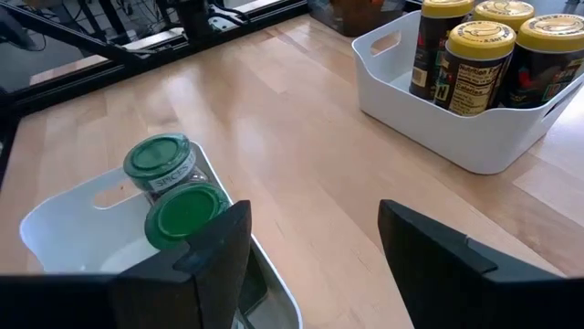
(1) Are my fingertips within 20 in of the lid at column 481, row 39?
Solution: Yes
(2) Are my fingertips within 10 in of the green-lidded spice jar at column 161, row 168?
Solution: Yes
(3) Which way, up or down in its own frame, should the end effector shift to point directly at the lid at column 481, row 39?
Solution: Up
